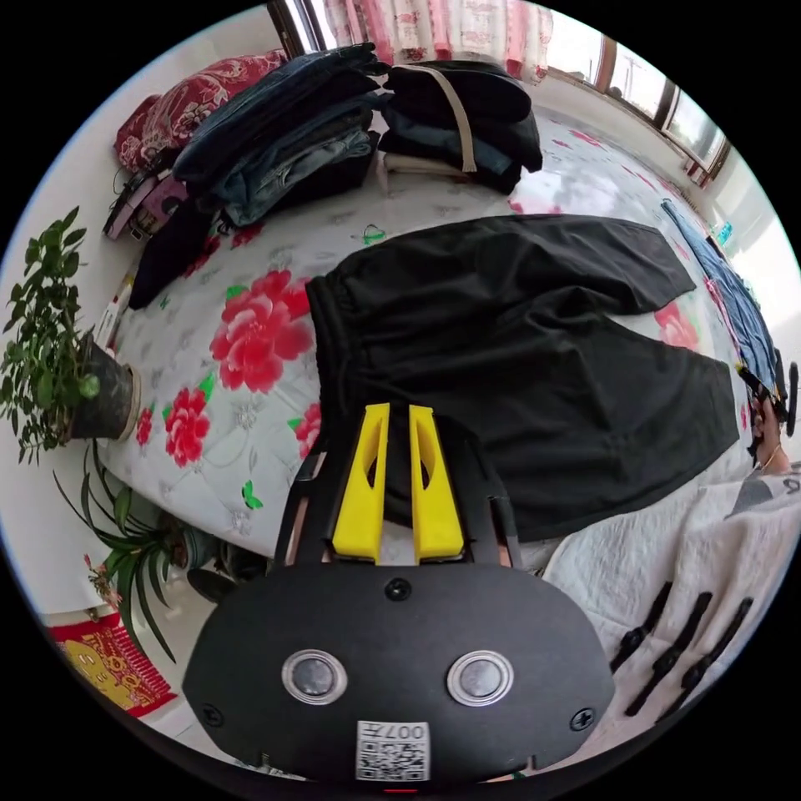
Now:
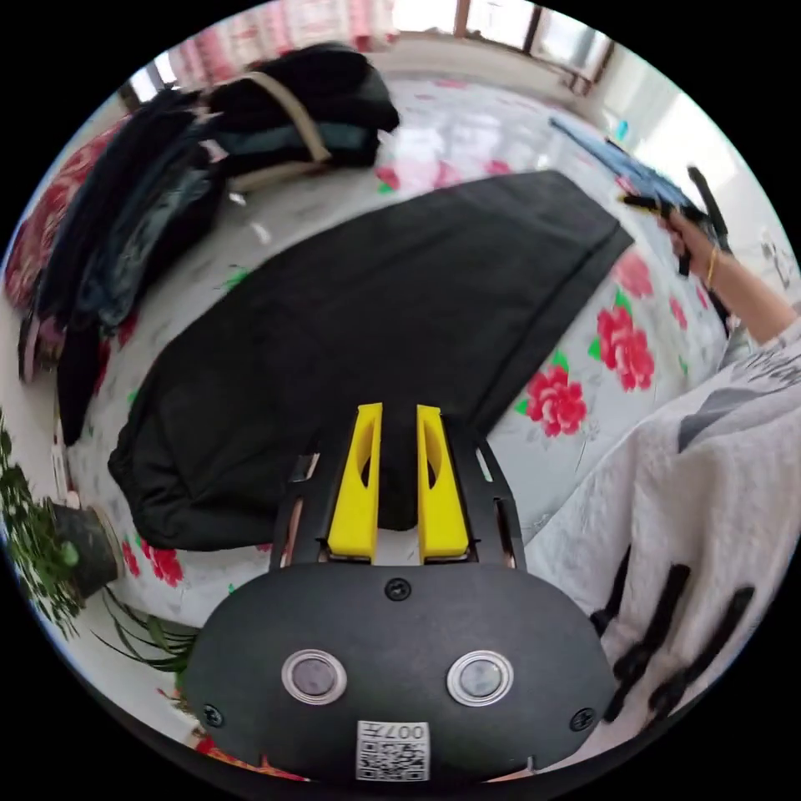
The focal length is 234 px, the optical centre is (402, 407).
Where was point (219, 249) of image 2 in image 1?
[360, 207]
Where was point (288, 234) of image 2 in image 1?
[425, 220]
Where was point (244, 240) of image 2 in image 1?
[385, 209]
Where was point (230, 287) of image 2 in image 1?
[367, 242]
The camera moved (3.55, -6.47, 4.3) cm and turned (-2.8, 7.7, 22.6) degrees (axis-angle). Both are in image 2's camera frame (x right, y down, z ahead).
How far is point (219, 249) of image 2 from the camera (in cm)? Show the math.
Match in image 1: (360, 207)
Lens distortion: too large to triangulate
Depth by eye ≈ 25.6 cm
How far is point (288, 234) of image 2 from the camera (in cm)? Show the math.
Match in image 1: (425, 220)
Lens distortion: too large to triangulate
Depth by eye ≈ 25.6 cm
